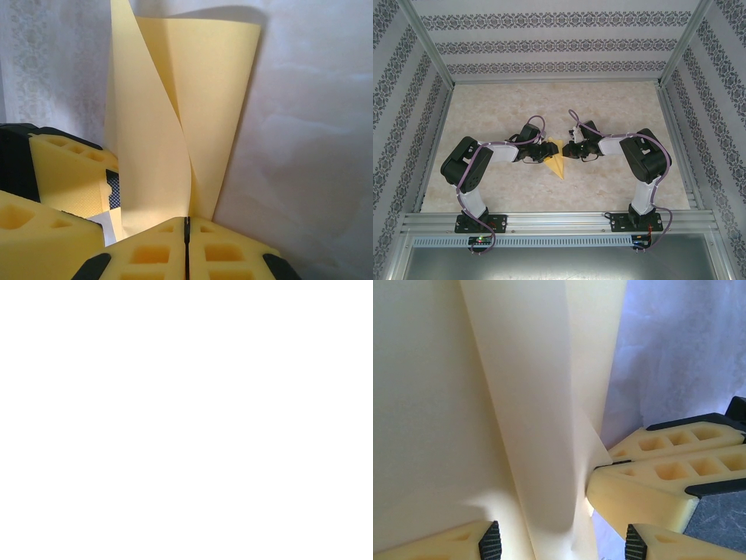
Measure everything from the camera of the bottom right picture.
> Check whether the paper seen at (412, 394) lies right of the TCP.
no
